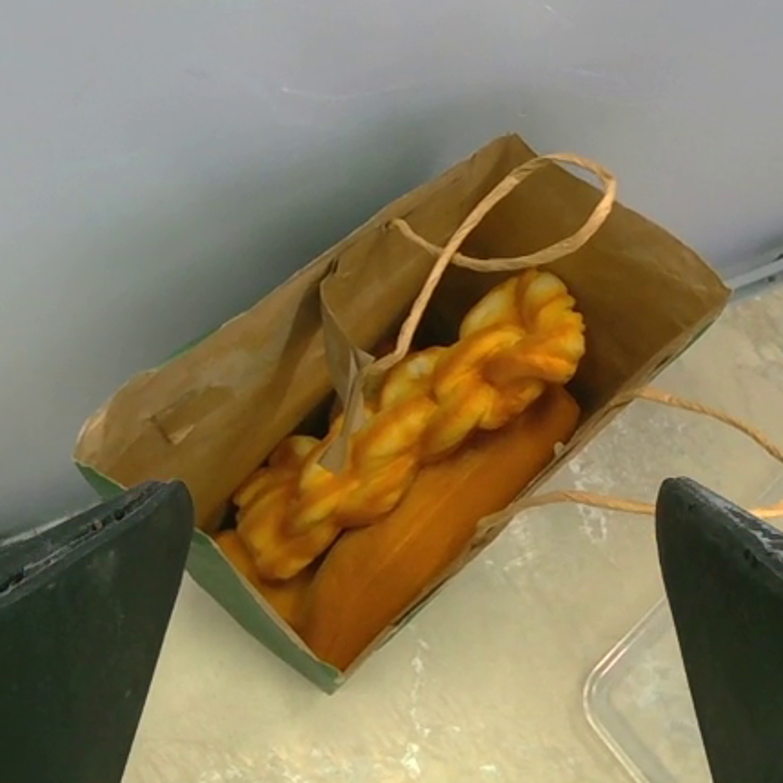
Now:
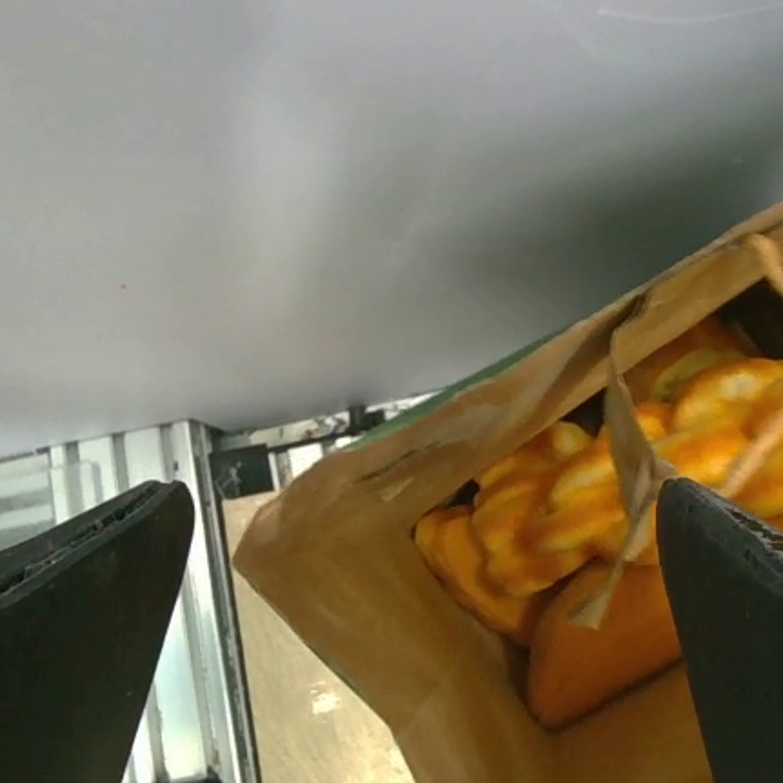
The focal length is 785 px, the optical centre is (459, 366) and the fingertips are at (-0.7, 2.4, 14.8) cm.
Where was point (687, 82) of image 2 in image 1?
[342, 142]
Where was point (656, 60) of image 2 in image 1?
[321, 125]
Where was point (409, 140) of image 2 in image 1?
[170, 178]
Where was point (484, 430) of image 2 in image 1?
[243, 379]
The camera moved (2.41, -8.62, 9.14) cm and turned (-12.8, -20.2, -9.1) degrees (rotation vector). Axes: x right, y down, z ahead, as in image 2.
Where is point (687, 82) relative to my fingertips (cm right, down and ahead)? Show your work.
Same point in image 1: (342, 142)
Lens distortion: small
Corrected for the turn = (342, 142) rotated by (12.8, 20.2, 9.1) degrees = (681, -66)
Parallax in y = -66 - 82 = -148 px
Pixels from centre = -66 - 366 = -432 px
Depth = (focal length * move down - pixels from centre * move ahead) / parallax = (785 * (-8.62) - (-432) * 9.14) / (-148) = (-6766.7 - (-3948.48)) / (-148) = -2818.22 / (-148) = 19.0 cm
Right of the camera = (x - centre x) * depth / focal length = (687 - 459) * 19.0 / 785 = 5.5 cm
Down from the camera = (y - centre y) * depth / focal length = (82 - 366) * 19.0 / 785 = -6.9 cm
Offset = (right, down, depth) - fingertips = (5.5, -6.9, 19.0) - (-0.7, 2.4, 14.8) = (6.2, -9.3, 4.2) cm
Between the fingers? no
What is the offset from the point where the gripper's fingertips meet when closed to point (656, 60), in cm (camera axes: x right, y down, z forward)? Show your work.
Same point in image 1: (321, 125)
Lens distortion: small
Corrected for the turn = (321, 125) rotated by (12.8, 20.2, 9.1) degrees = (661, -88)
Parallax in y = -88 - 60 = -148 px
Pixels from centre = -88 - 366 = -454 px
Depth = (focal length * move down - pixels from centre * move ahead) / parallax = (785 * (-8.62) - (-454) * 9.14) / (-148) = (-6766.7 - (-4149.56)) / (-148) = -2617.14 / (-148) = 17.7 cm
Right of the camera = (x - centre x) * depth / focal length = (656 - 459) * 17.7 / 785 = 4.4 cm
Down from the camera = (y - centre y) * depth / focal length = (60 - 366) * 17.7 / 785 = -6.9 cm
Offset = (right, down, depth) - fingertips = (4.4, -6.9, 17.7) - (-0.7, 2.4, 14.8) = (5.1, -9.3, 2.9) cm
Between the fingers? no
